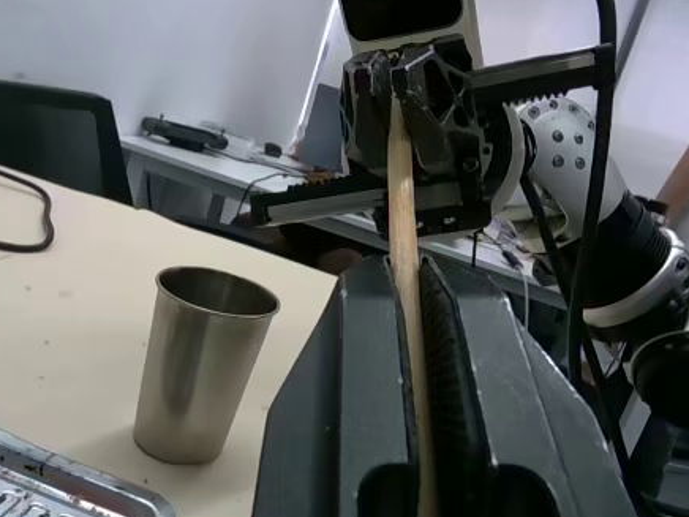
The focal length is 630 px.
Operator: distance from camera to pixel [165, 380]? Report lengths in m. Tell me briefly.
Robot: Depth: 0.306 m.
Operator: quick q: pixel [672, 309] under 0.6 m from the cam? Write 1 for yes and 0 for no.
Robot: 1
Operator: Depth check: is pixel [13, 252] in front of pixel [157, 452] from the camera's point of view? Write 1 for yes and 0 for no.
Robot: 0
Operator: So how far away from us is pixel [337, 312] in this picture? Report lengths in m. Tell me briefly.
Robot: Somewhere near 0.076 m.
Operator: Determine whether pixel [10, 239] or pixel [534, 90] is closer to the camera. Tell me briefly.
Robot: Closer: pixel [534, 90]
